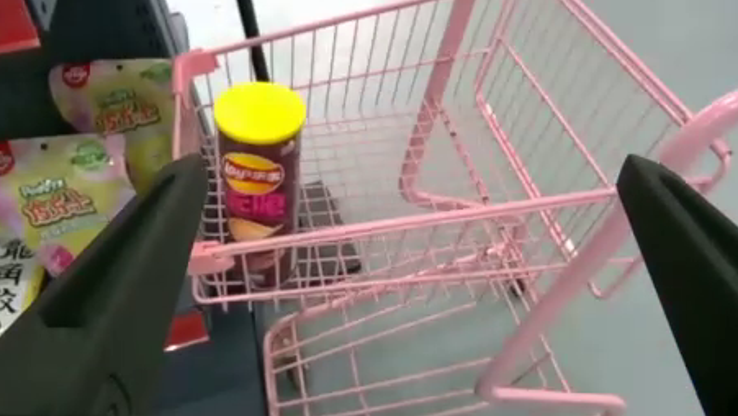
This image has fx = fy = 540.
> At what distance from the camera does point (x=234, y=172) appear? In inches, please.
16.6 in
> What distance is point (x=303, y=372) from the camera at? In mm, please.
1124 mm
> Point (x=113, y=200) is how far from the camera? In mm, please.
580 mm
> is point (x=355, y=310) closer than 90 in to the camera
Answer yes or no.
yes
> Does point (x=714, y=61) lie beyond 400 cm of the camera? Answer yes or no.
no
